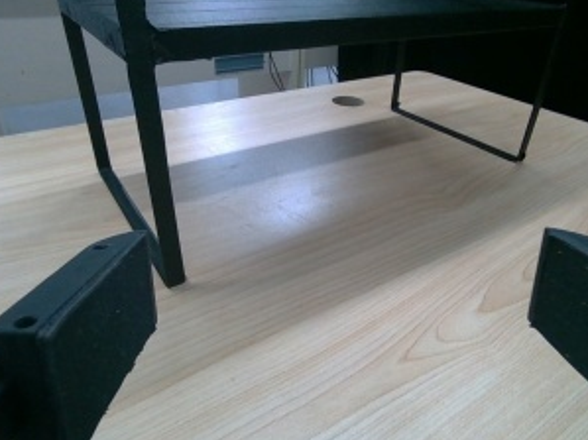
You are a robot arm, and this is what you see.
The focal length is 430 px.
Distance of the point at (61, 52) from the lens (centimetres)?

Close to 134.9cm.

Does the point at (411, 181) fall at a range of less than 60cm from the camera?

Yes.

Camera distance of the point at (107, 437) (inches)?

The depth is 7.6in.

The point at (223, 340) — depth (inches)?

9.5in.

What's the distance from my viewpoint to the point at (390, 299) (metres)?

It's roughly 0.274m from the lens.

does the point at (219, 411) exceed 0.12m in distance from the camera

Yes.

